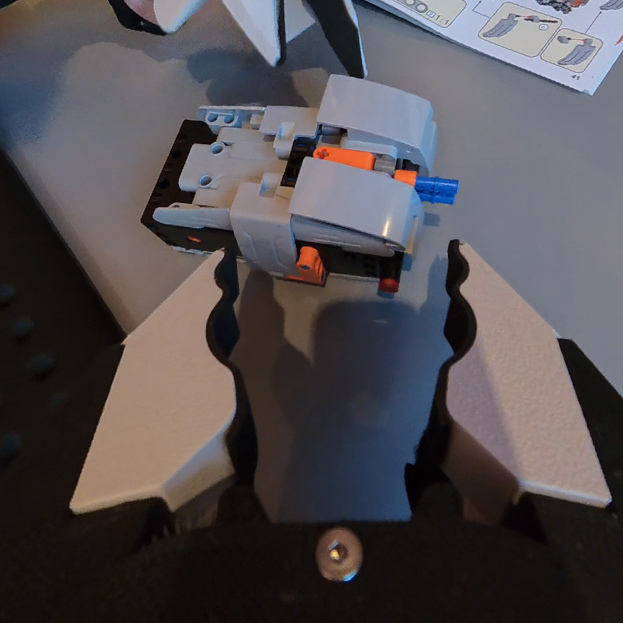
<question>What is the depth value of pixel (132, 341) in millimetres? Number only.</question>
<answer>95</answer>
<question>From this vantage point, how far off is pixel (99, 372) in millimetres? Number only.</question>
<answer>88</answer>
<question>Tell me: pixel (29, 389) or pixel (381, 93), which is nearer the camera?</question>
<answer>pixel (381, 93)</answer>
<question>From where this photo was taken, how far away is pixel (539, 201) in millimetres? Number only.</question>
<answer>174</answer>
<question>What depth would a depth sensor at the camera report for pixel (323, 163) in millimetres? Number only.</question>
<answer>137</answer>
